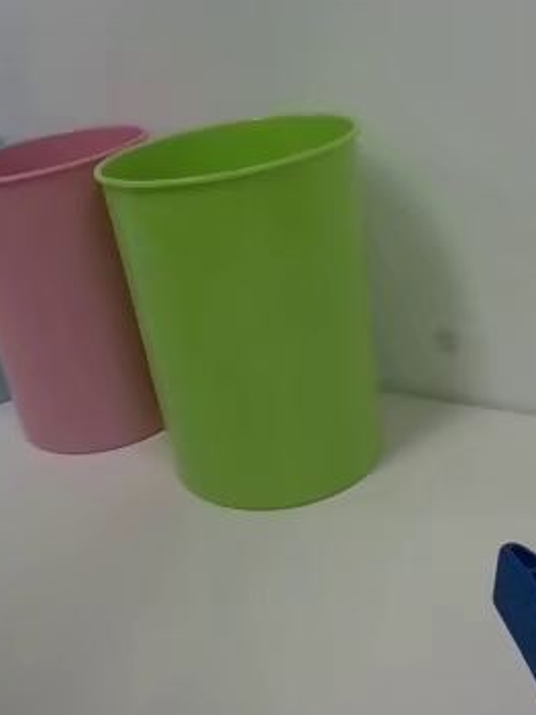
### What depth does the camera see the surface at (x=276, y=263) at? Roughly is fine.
roughly 0.45 m

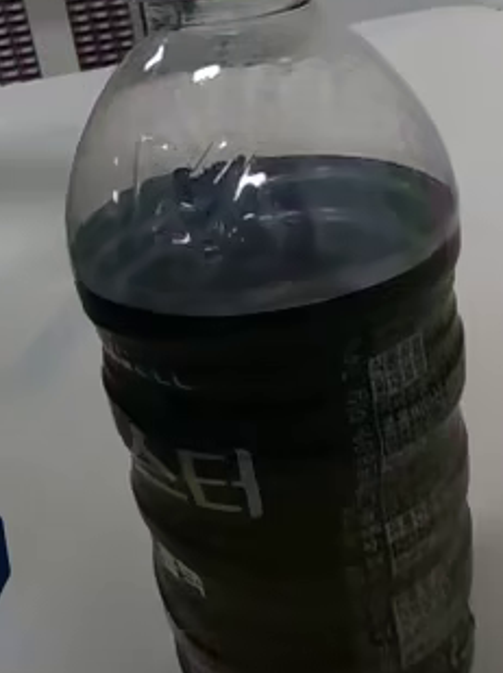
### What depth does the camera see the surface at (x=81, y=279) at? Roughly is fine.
roughly 0.14 m

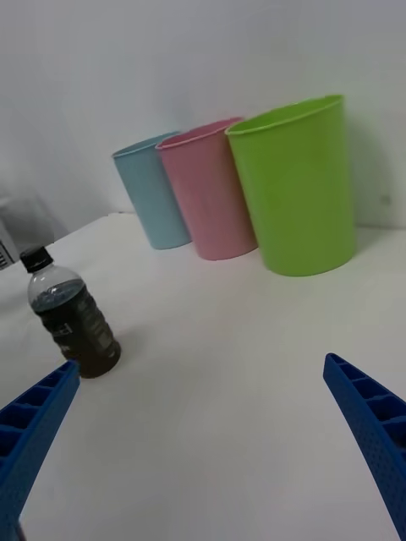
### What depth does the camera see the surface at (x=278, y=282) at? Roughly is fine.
roughly 0.50 m

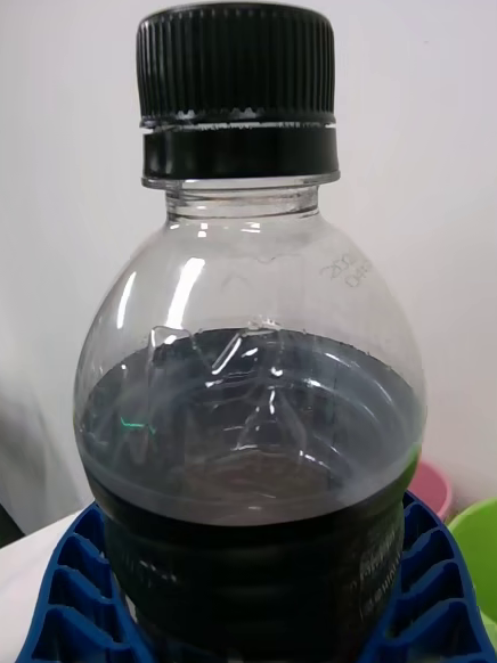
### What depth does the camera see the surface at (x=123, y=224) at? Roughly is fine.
roughly 0.76 m

